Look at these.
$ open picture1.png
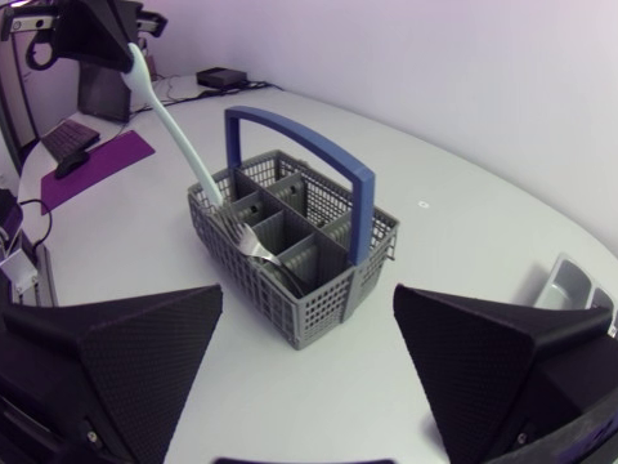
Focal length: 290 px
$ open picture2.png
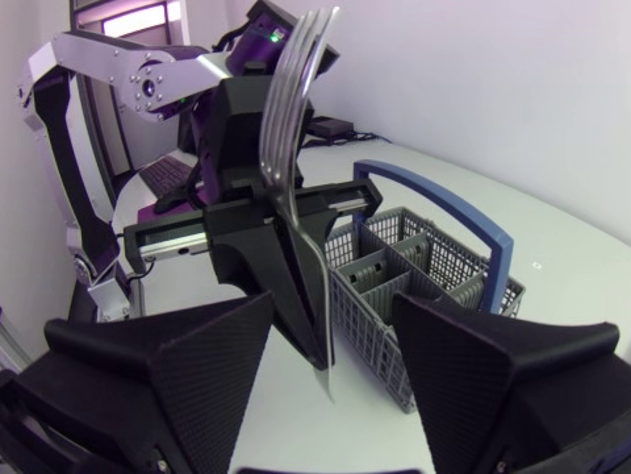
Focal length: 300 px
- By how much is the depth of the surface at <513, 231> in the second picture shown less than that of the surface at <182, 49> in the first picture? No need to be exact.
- 34 inches
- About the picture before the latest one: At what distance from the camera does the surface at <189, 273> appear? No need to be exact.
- ~16 inches
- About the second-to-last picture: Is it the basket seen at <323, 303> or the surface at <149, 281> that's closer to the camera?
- The basket seen at <323, 303>
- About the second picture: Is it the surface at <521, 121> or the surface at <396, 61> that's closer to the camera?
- The surface at <521, 121>
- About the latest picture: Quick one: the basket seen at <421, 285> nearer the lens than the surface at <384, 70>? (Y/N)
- Y
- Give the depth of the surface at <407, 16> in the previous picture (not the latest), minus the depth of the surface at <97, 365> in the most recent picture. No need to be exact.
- 20 inches
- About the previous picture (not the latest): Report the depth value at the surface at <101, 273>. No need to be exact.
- ~15 inches
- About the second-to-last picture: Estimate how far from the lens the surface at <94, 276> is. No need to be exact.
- ~15 inches
